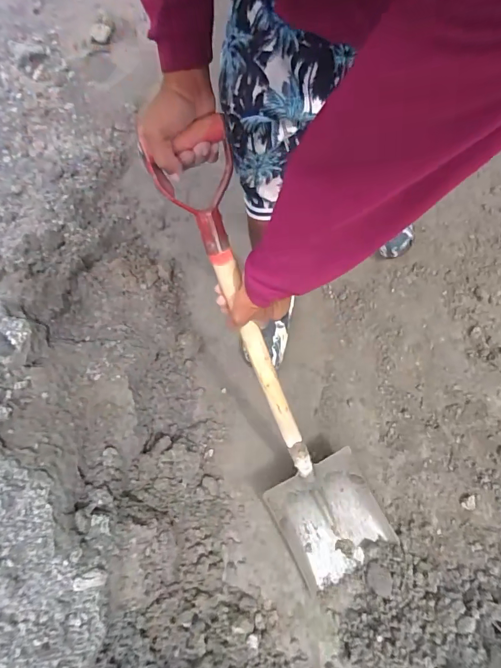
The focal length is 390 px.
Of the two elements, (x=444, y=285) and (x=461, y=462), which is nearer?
(x=461, y=462)

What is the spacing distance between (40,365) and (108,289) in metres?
0.32

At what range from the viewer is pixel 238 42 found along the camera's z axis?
1.546 ft

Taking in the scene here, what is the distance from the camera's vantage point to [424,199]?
0.955 ft

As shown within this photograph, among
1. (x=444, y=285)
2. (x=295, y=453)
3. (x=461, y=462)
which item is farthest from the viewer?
(x=444, y=285)

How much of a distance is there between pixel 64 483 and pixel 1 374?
0.25 meters

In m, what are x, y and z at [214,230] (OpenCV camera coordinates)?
(-0.049, -0.145, 0.540)

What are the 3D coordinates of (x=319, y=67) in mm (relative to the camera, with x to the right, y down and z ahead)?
(88, -338, 486)

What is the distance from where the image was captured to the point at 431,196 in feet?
0.94

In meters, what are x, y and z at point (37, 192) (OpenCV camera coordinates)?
(-0.715, -0.476, 1.308)

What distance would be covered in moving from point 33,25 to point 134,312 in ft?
4.93

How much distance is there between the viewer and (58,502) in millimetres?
775

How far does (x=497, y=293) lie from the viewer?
1.15 metres

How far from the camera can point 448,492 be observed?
1.01 metres

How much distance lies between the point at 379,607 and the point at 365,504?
8.64 inches

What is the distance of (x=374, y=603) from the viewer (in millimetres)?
924

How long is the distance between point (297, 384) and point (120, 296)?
54.6 cm

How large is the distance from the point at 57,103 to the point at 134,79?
30.8cm

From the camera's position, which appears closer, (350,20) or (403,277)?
(350,20)

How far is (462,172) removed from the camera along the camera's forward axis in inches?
9.92

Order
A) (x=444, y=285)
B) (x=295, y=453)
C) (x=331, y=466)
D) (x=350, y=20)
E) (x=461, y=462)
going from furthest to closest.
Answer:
(x=444, y=285) → (x=461, y=462) → (x=331, y=466) → (x=295, y=453) → (x=350, y=20)

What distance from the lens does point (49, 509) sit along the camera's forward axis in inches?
30.00

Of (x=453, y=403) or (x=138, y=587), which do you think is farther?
(x=453, y=403)
